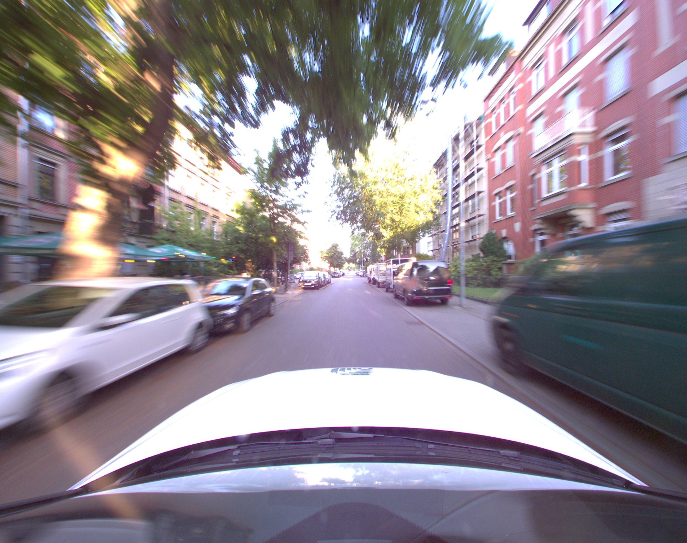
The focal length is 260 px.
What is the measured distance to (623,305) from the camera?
2.15 metres

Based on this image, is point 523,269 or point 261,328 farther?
point 261,328

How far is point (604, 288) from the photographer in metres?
2.37

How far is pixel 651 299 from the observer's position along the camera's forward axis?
6.52 feet

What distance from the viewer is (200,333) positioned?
526 cm

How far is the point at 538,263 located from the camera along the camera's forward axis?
130 inches

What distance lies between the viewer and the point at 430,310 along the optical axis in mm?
9781

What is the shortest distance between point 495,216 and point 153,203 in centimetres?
2268

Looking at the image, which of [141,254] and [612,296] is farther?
[141,254]

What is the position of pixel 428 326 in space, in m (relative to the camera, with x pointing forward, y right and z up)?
(7.18, 2.24, -1.56)

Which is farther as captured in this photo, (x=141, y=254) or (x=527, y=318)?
(x=141, y=254)

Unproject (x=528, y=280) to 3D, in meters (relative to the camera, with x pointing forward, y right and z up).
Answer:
(3.47, 2.43, -0.15)

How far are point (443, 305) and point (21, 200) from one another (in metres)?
19.5

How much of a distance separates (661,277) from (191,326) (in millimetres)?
6142

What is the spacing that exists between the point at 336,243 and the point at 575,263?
61286 mm

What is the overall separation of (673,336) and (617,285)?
1.78 feet

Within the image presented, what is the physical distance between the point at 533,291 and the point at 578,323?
0.80 metres

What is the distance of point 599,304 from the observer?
7.73ft

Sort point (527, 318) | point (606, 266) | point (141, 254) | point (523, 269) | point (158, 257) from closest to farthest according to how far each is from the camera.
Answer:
1. point (606, 266)
2. point (527, 318)
3. point (523, 269)
4. point (141, 254)
5. point (158, 257)

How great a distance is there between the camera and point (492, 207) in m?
21.6

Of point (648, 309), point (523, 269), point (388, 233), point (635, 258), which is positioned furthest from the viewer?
point (388, 233)

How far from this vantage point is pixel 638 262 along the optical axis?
2111mm

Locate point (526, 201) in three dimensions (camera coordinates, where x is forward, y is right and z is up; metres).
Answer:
(17.56, 12.18, 4.61)
